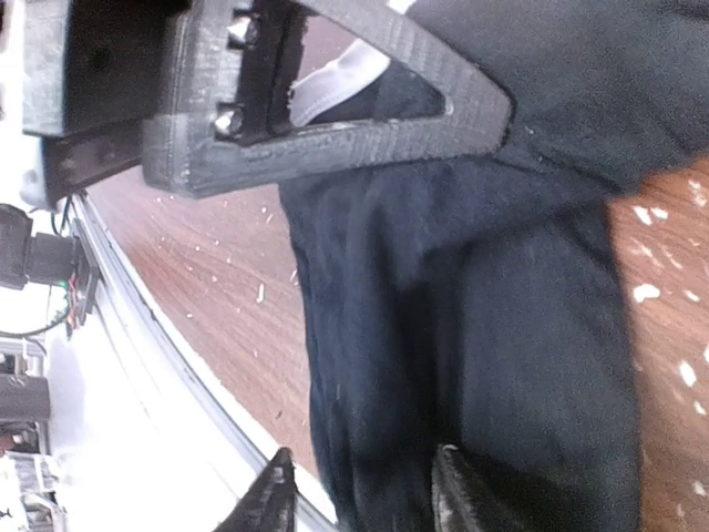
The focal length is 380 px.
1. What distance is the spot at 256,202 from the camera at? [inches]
6.8in.
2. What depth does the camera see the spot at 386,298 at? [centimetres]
The spot at 386,298 sits about 11.4cm away.
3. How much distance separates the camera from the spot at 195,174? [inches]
That's 3.1in.
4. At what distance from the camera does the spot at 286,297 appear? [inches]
Estimated at 5.9in.
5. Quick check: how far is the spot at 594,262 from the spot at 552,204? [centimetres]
Looks like 1.9cm.
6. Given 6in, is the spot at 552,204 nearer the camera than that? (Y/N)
Y
